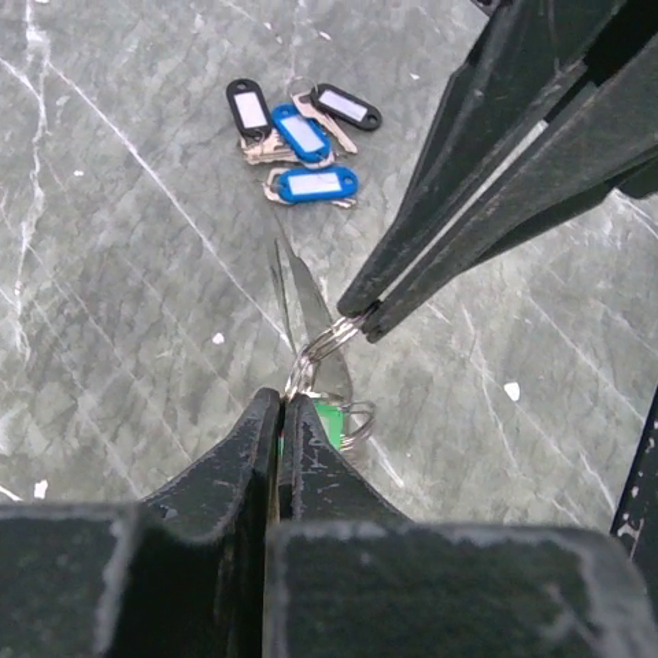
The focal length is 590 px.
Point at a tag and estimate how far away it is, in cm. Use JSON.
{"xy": [335, 102], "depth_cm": 37.0}
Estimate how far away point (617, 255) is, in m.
0.36
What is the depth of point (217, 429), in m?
0.30
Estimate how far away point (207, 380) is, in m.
0.30
